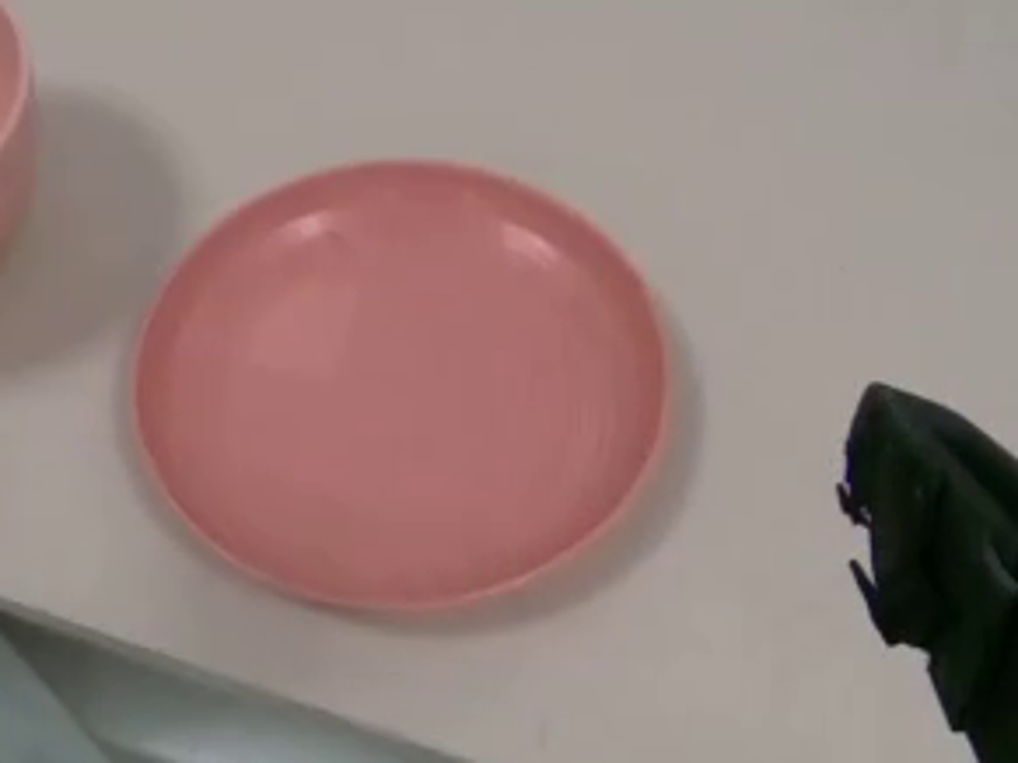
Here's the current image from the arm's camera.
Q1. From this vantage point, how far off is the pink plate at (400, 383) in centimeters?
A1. Approx. 37.1 centimeters.

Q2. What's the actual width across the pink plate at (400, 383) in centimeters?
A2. Approx. 16.4 centimeters.

